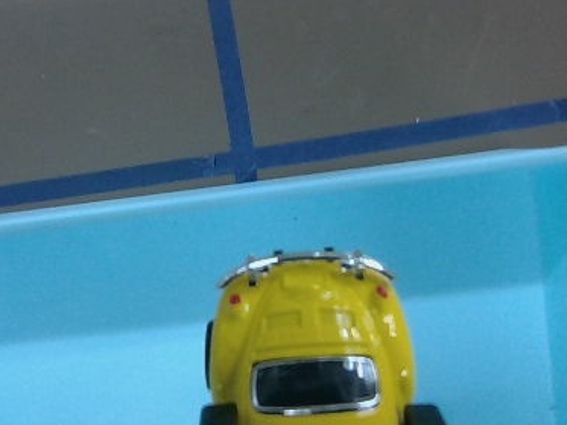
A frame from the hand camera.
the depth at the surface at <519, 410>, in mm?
319 mm
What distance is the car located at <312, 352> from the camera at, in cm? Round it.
15 cm
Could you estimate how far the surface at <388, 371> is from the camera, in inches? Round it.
6 in
